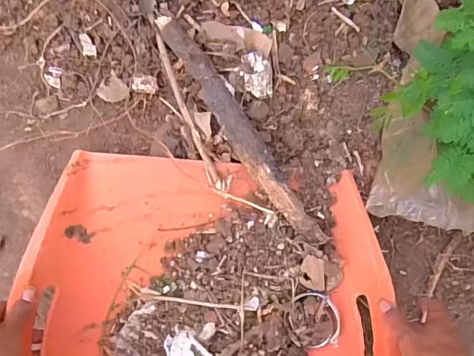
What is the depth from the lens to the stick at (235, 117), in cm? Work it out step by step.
Edges: (162, 15), (310, 239)
Real span across the view ≈ 35.0 cm
Span in pixels = √((310 − 162)² + (239 − 15)²) = 268 px
Focal length ≈ 450 px
Depth = focal length × real span / span in pixels = 450 × 35.0 / 268 = 58.8 cm
